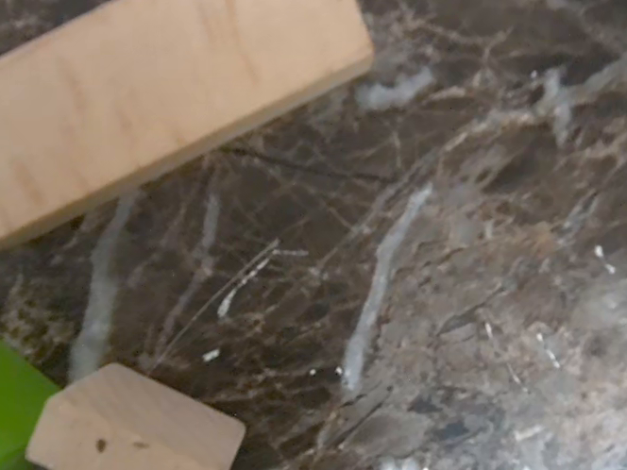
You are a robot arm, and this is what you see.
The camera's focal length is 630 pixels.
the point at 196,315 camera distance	127 mm
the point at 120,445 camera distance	97 mm
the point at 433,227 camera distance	126 mm
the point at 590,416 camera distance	125 mm
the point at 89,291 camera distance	127 mm
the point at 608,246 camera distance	125 mm
